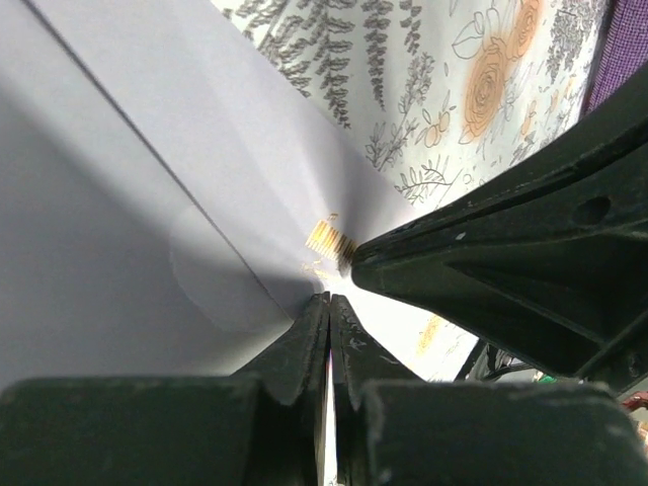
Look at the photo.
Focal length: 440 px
> Estimate depth: the surface at (213, 261).
(a) 3.3 centimeters
(b) 4.9 centimeters
(c) 7.3 centimeters
(d) 11.0 centimeters
(d)
> At what distance from the camera does the envelope near (57, 223) appear?
(a) 8.0 centimeters
(b) 3.9 centimeters
(c) 5.5 centimeters
(d) 11.4 centimeters
(a)
> depth from camera for the surface at (99, 196)
(a) 2.7 centimeters
(b) 8.4 centimeters
(c) 4.8 centimeters
(d) 1.5 centimeters
(b)
> nearer the camera? the surface at (485, 44) or the surface at (560, 48)
(a) the surface at (560, 48)
(b) the surface at (485, 44)
(b)
